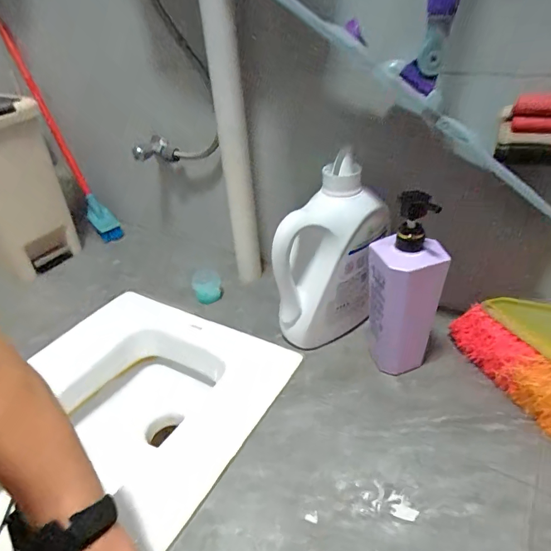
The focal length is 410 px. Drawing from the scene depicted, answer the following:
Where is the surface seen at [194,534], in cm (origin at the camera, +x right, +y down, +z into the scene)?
(-9.3, 29.7, 45.9)

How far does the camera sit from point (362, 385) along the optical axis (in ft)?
2.06

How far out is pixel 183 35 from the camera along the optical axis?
2.476ft

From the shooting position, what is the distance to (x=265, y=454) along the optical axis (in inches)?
21.12

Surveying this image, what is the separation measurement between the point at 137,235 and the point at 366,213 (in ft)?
2.28

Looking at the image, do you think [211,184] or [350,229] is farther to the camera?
[211,184]

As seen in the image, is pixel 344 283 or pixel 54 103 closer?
pixel 344 283

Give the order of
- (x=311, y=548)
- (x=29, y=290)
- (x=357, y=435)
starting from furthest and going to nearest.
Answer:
(x=29, y=290) → (x=357, y=435) → (x=311, y=548)

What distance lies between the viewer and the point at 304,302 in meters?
0.68

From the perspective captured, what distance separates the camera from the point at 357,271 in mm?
598

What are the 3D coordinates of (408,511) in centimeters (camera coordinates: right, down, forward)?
(15.3, 27.3, 46.3)

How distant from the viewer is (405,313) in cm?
59.9

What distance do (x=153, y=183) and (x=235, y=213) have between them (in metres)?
0.23

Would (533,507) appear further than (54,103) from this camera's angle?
No

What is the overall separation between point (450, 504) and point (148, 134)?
89.5 cm

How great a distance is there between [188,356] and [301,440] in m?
0.29

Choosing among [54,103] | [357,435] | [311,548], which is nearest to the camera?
[311,548]

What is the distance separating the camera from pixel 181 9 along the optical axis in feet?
2.36

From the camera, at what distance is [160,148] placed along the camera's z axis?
0.95m

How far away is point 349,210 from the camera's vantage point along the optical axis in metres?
0.61

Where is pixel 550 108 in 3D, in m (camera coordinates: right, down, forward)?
(0.303, -0.183, 0.459)

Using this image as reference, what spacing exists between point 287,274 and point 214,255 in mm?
387

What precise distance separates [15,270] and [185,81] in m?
0.54
